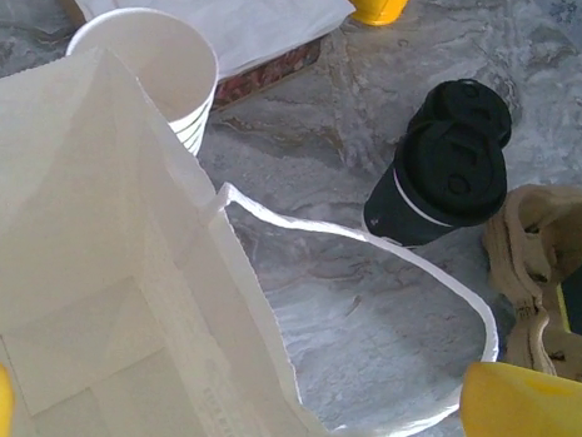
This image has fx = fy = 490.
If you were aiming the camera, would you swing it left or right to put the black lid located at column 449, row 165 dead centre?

Right.

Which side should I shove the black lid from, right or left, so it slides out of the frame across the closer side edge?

Left.

